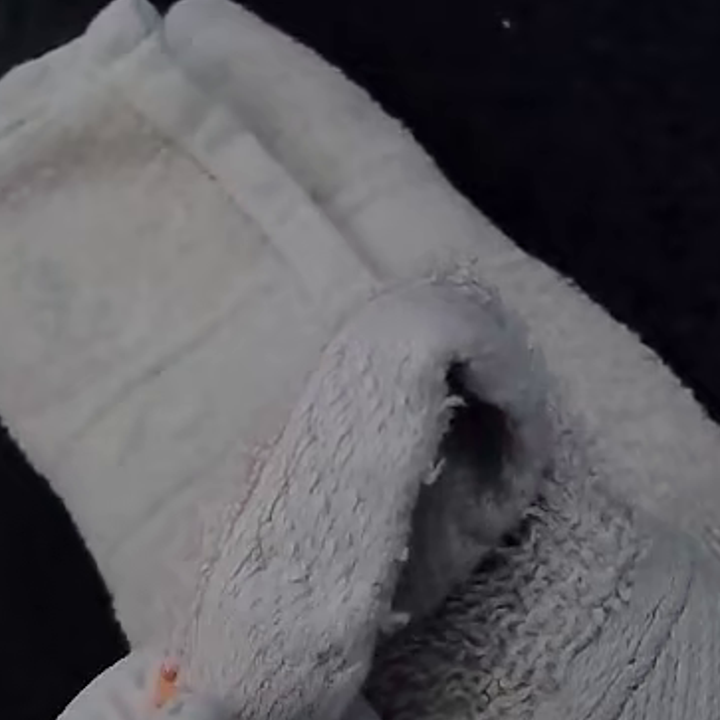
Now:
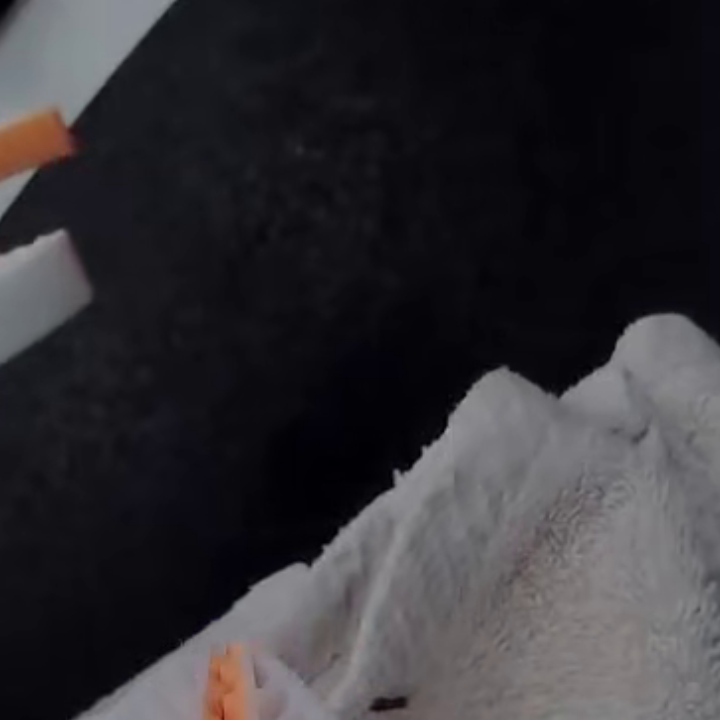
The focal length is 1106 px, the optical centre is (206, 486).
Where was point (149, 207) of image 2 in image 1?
out of view
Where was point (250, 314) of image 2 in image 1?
out of view
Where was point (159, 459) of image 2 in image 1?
out of view
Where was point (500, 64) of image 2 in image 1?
out of view
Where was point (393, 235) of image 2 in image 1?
[14, 33]
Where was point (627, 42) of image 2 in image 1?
out of view
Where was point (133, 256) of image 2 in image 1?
out of view
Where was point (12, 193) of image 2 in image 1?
out of view
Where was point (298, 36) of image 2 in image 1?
out of view
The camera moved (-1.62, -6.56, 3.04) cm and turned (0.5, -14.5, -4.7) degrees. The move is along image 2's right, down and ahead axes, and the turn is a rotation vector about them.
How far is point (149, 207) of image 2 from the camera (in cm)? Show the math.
Match in image 1: out of view, so can't triangulate
Estimated depth ≈ 34.4 cm
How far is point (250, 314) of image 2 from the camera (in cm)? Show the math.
Match in image 1: out of view, so can't triangulate
Estimated depth ≈ 28.7 cm
